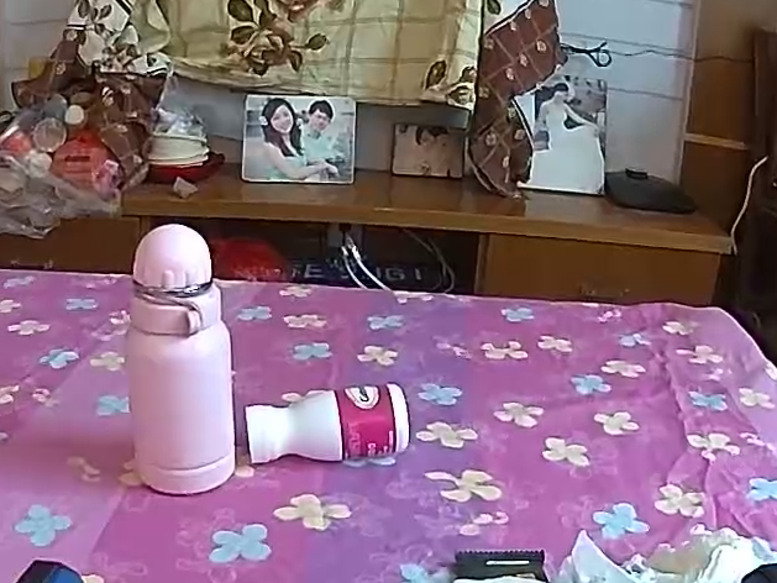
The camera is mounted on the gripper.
Which object has less sideways clearance from the picture's left border, the pink label located at (369, 431) or the pink flask located at (177, 342)? The pink flask.
Suppose you tipped the photo onto its side so its top edge faced right. Which of the pink flask located at (177, 342) or the pink label located at (369, 431) would sit nearer the right edge? The pink flask.
After rotating this photo by 360 degrees, is the pink label located at (369, 431) to the left or right of the pink flask located at (177, 342)? Right.
